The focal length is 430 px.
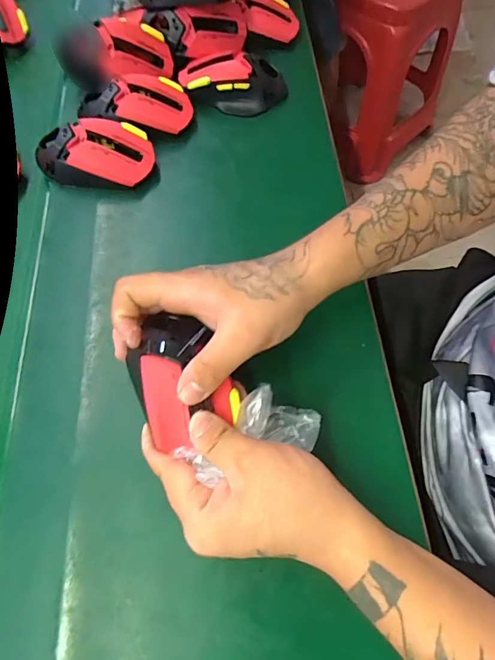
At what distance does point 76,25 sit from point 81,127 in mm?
132

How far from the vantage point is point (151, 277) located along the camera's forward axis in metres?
0.29

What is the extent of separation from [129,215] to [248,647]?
0.36m

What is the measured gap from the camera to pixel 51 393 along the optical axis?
1.134 feet

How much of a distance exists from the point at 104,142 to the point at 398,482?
1.355ft

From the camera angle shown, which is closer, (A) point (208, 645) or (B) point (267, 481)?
(B) point (267, 481)

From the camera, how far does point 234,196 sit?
436 mm

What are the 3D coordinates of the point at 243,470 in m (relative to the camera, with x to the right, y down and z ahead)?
(-0.003, 0.081, 0.249)

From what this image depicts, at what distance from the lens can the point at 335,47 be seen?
1.08 metres

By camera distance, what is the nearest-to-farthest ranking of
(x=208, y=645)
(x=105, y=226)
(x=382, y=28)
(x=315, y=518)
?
(x=315, y=518) < (x=208, y=645) < (x=105, y=226) < (x=382, y=28)

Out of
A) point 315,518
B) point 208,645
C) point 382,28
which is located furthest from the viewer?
point 382,28

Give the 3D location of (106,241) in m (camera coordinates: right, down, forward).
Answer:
(-0.131, -0.082, 0.400)

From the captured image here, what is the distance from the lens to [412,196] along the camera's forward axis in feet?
1.02

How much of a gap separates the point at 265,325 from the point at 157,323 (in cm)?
9.1

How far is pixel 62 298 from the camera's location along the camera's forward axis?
37.7 cm

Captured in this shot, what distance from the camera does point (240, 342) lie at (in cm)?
27.1

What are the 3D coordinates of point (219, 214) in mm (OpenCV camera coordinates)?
(-28, -115, 429)

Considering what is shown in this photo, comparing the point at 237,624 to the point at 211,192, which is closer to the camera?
the point at 237,624

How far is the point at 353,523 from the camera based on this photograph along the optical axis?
0.810 ft

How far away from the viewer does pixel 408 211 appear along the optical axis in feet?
1.01

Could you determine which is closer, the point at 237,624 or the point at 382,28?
the point at 237,624

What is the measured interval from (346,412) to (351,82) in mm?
1440

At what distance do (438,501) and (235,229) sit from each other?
31.4 centimetres
